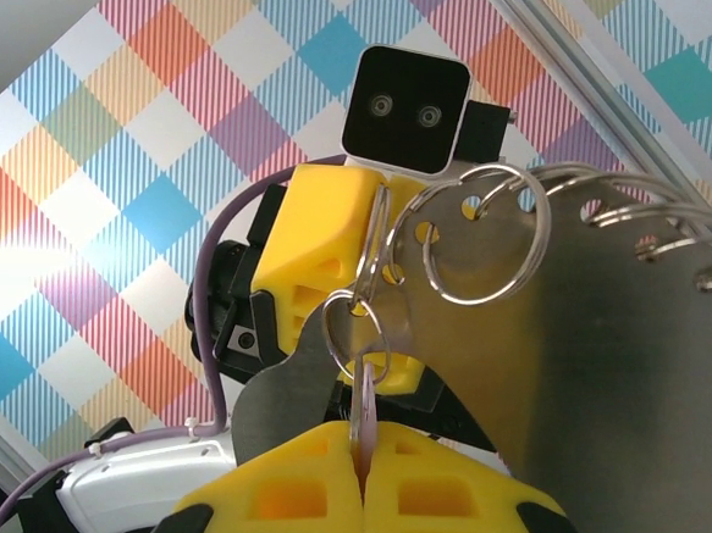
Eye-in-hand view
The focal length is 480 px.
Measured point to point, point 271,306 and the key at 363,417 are 3.9 cm apart.
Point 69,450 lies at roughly 73.3 cm from the camera.
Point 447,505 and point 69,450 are 84.3 cm apart.
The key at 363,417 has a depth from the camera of 8.5 cm.
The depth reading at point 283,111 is 70.7 cm.
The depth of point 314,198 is 10.4 cm.
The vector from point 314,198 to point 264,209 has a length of 7.7 cm.
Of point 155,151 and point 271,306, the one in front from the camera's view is point 271,306.
